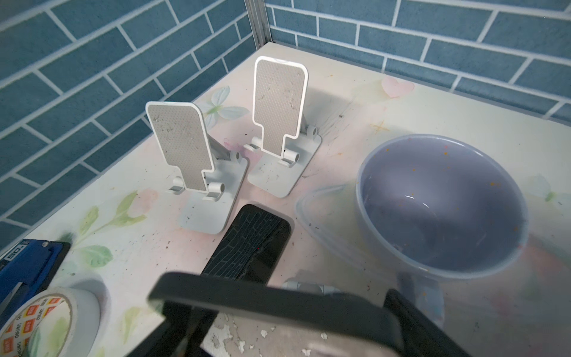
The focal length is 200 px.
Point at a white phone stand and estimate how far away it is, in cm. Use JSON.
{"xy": [280, 130], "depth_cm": 23.6}
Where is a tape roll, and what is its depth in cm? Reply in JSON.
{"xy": [54, 325], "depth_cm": 22.2}
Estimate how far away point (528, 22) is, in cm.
25.0
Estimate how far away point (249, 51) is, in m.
0.50
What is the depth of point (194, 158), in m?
0.21
